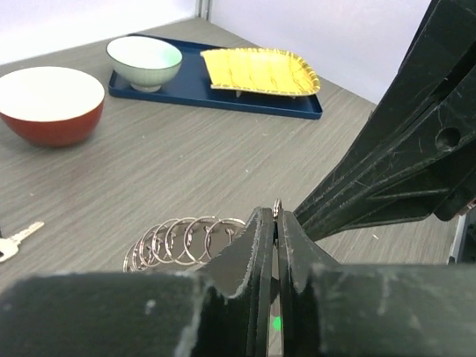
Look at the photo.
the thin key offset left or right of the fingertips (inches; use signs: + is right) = -10
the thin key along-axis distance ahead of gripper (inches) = 3
